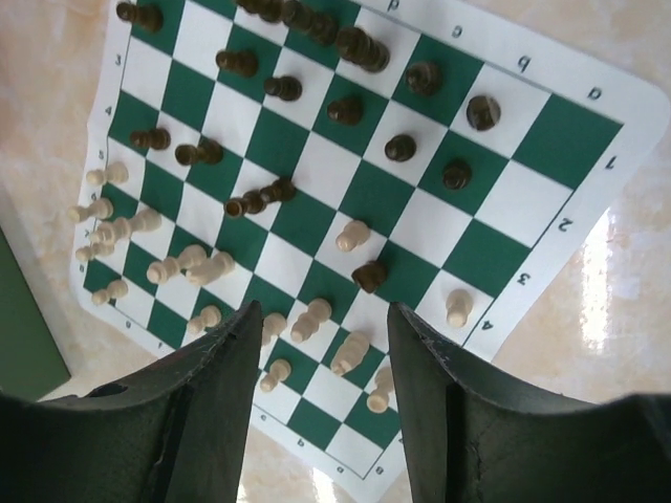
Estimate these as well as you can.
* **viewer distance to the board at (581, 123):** 8.1 inches
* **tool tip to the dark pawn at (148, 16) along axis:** 8.0 inches
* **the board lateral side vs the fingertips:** right
